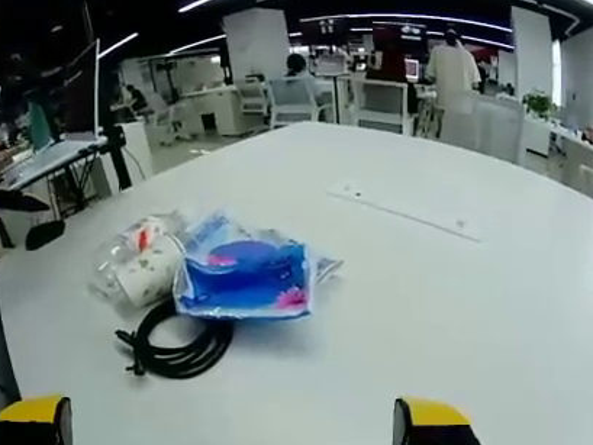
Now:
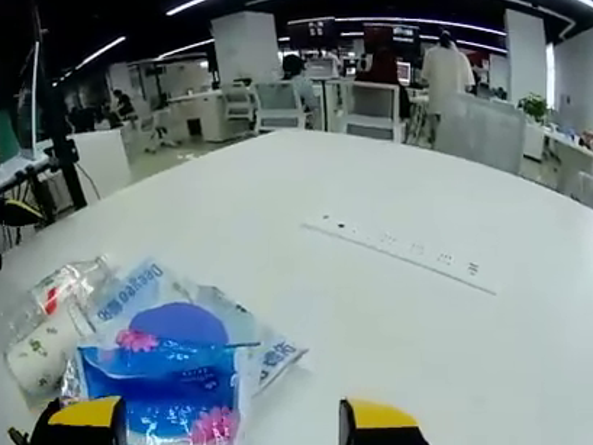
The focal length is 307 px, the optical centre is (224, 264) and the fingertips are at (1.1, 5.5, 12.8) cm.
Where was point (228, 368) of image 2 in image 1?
[300, 256]
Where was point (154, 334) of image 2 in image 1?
[230, 258]
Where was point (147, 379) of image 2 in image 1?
[241, 271]
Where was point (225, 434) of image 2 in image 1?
[301, 299]
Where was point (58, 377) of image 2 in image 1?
[162, 287]
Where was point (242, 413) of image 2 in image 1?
[310, 286]
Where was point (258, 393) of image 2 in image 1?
[316, 282]
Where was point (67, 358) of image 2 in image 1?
[173, 270]
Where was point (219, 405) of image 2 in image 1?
[292, 286]
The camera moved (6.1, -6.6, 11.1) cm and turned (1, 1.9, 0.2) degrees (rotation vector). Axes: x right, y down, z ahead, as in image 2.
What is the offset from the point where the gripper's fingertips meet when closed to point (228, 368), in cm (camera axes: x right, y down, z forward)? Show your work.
In image 1: (300, 256)
Lens distortion: small
With the camera's turn undone = (300, 256) rotated by (-1, -1.9, -0.2) degrees = (289, 261)
Parallax in y = 261 - 368 = -107 px
Pixels from centre = 261 - 264 = -3 px
Depth = (focal length × move down - pixels from centre × move ahead) / parallax = (307 × (-6.6) - (-3) × 11.1) / (-107) = (-2026.2 - (-33.3)) / (-107) = -1992.9 / (-107) = 18.6 cm
Right of the camera ≈ 0.2 cm
Down from the camera ≈ 6.6 cm
From the fingertips = (right, down, depth) - fingertips = (0.2, 6.6, 18.6) - (1.1, 5.5, 12.8) = (-0.9, 1.1, 5.8) cm
Between the fingers? no
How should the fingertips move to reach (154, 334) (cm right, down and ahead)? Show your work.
In image 1: (230, 258)
Lens distortion: small
With the camera's turn undone = (230, 258) rotated by (-1, -1.9, -0.2) degrees = (220, 263)
Parallax in y = 263 - 334 = -71 px
Pixels from centre = 263 - 264 = -1 px
Depth = (focal length × move down - pixels from centre × move ahead) / parallax = (307 × (-6.6) - (-1) × 11.1) / (-71) = (-2026.2 - (-11.1)) / (-71) = -2015.1 / (-71) = 28.4 cm
Right of the camera ≈ -6.8 cm
Down from the camera ≈ 6.7 cm
From the fingertips = (right, down, depth) - fingertips = (-6.8, 6.7, 28.4) - (1.1, 5.5, 12.8) = (-7.9, 1.2, 15.6) cm
Between the fingers? no
